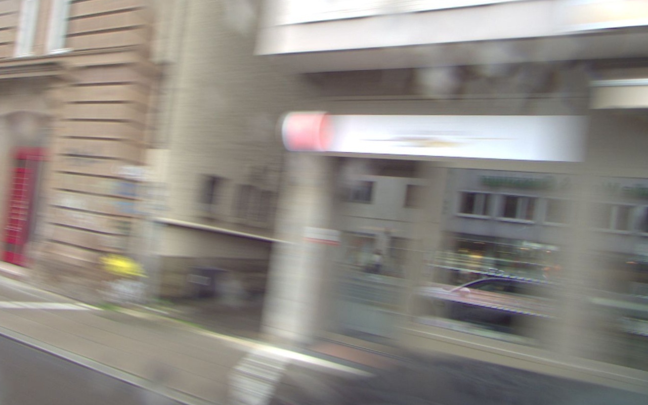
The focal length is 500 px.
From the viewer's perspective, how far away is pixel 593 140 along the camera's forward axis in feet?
17.6

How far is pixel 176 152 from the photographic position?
882cm

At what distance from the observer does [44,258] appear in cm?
796

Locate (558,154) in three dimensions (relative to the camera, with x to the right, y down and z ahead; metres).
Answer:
(2.39, -0.47, 5.52)

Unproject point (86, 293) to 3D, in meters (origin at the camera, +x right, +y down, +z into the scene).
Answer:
(-3.72, 1.36, 7.40)

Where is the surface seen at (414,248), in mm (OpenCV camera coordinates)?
(1134, 573, 6550)

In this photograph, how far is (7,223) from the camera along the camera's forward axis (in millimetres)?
9192

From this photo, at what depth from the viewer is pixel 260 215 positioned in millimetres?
11869

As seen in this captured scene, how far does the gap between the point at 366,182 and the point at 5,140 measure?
23.0ft

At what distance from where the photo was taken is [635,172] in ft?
17.1

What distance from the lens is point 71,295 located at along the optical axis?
7508 mm

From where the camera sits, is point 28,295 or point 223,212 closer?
point 28,295

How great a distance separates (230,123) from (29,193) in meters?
4.11

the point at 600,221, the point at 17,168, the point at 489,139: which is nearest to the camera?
the point at 600,221

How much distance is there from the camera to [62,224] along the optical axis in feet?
26.2

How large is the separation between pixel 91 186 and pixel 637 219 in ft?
34.5

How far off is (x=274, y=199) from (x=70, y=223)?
5.22 m

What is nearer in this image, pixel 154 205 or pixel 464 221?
pixel 154 205

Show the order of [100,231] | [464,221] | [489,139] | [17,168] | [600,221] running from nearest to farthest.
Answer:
[600,221]
[489,139]
[100,231]
[17,168]
[464,221]

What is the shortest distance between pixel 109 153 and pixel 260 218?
186 inches

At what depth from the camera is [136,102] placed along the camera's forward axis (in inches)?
307

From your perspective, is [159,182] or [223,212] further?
[223,212]

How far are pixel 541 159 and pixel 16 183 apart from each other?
29.4ft
